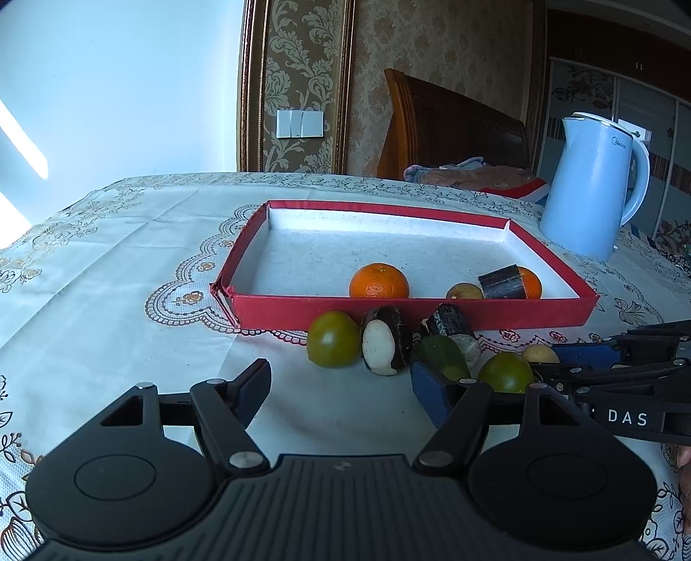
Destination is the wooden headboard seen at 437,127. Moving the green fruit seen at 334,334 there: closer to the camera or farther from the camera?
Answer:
farther
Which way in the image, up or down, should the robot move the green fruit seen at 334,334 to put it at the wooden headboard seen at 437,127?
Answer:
up
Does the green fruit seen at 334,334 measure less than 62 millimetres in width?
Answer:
yes
